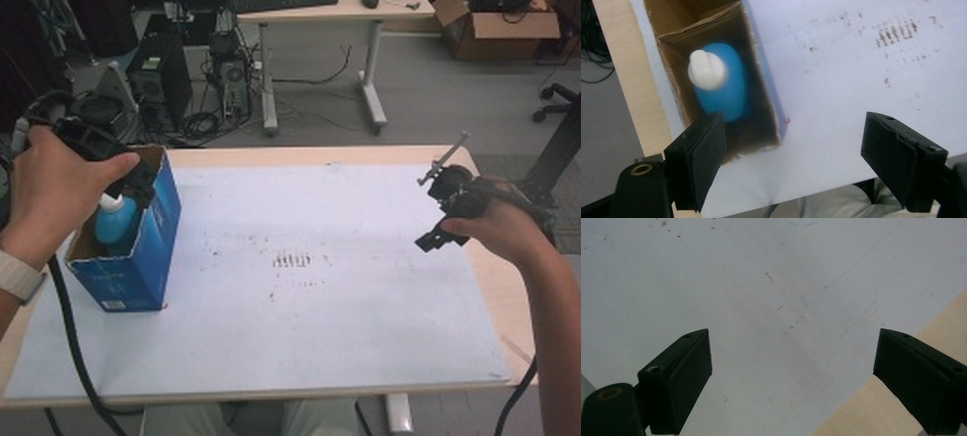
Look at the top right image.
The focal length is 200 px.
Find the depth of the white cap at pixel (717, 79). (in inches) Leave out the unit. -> 6.9
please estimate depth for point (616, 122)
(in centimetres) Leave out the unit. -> 112.7
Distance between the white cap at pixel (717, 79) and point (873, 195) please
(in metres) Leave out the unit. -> 0.569
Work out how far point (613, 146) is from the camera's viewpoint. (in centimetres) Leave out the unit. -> 113.4
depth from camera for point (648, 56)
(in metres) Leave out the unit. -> 0.390
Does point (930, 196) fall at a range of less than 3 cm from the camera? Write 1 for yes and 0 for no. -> 0
